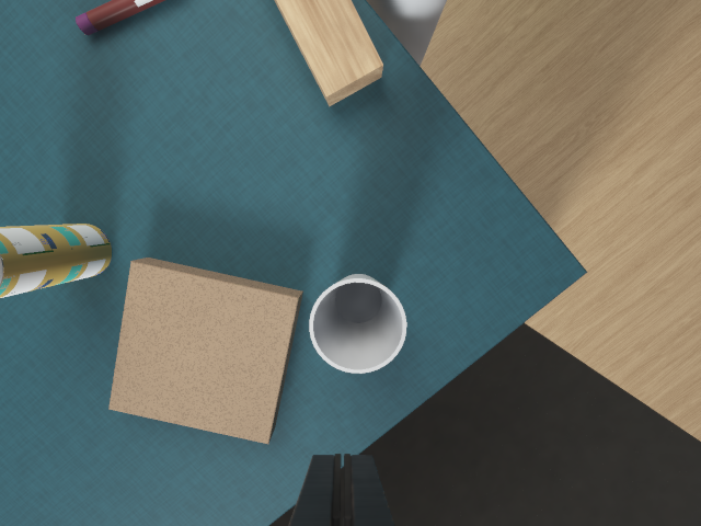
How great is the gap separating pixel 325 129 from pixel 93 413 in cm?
38.1

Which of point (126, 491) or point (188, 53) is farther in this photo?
point (126, 491)

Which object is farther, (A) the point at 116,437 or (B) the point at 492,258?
(A) the point at 116,437

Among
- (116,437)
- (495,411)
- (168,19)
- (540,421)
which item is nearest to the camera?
(168,19)

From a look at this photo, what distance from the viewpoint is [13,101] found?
0.397 metres

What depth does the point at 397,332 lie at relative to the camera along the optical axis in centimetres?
32.9

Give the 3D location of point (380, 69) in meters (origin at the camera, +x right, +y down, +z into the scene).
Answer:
(0.027, -0.170, 0.362)

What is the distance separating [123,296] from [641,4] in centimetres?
156.3

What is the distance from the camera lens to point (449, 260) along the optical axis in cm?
40.5

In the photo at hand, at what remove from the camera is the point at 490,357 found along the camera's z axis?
108.7 centimetres

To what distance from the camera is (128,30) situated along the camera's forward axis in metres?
0.387

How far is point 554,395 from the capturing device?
0.797 metres

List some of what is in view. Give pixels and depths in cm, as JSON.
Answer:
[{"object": "box", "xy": [204, 349], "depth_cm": 38.9}, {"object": "cup", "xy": [357, 324], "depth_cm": 40.6}, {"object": "marker", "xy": [111, 13], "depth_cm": 37.1}, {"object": "can", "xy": [50, 255], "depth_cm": 32.8}, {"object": "block", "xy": [333, 45], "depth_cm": 35.2}]

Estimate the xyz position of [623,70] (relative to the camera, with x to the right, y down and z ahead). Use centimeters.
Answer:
(82.1, -57.7, 123.4)

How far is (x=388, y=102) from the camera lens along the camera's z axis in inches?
15.30

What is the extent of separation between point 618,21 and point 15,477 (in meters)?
1.683

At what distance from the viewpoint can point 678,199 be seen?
1.275m

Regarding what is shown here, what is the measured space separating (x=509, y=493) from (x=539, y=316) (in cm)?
76.6
